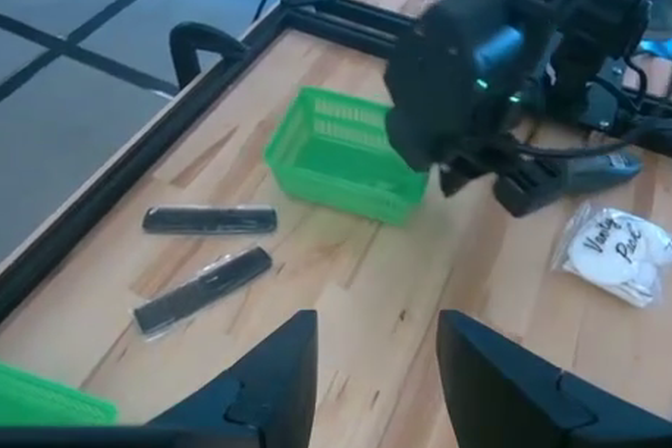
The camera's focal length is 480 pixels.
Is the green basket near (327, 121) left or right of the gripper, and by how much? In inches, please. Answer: left: 1.1 inches
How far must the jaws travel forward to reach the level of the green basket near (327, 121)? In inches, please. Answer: 17.0 inches
